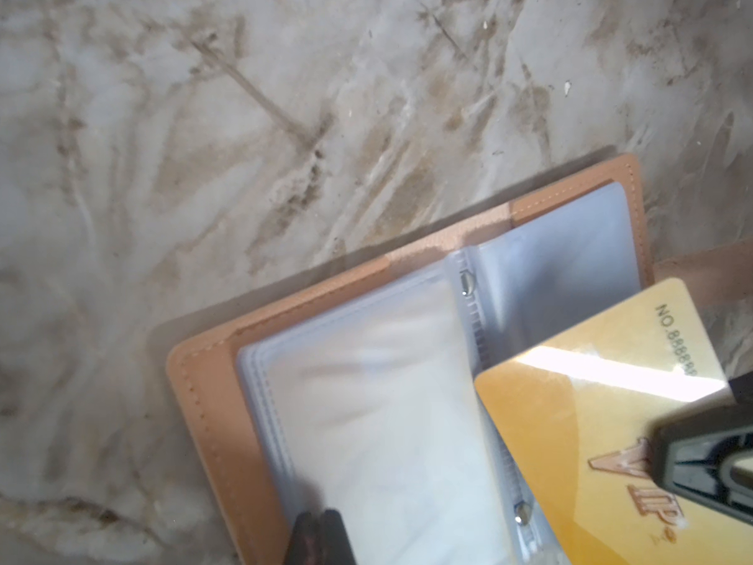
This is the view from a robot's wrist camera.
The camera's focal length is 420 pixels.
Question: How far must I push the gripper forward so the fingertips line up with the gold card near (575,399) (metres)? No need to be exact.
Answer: About 0.03 m

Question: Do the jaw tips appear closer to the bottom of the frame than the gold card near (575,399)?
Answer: Yes

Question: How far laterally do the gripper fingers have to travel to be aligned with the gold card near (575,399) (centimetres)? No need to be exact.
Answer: 7 cm right

